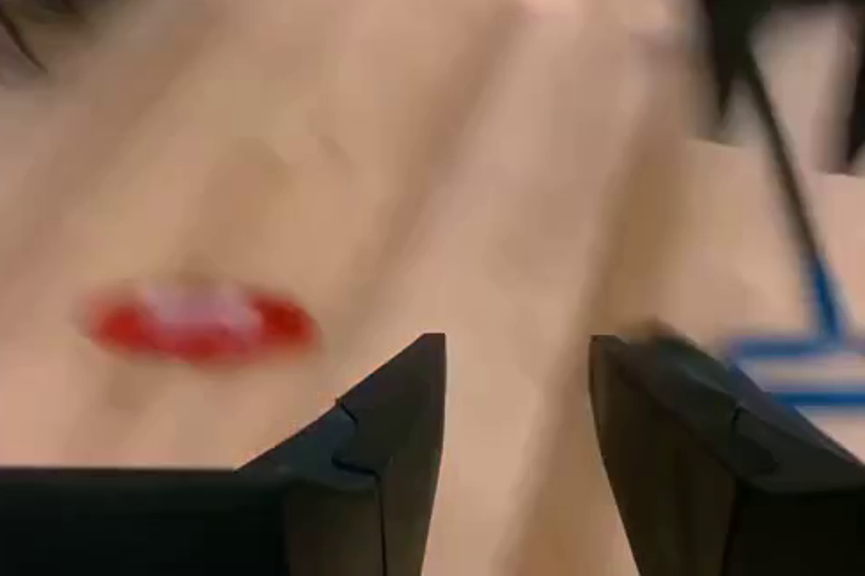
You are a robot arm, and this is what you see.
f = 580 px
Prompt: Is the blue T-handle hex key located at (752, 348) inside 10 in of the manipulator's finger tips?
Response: yes

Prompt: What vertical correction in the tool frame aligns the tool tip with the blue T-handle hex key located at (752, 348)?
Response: down 2.1 in

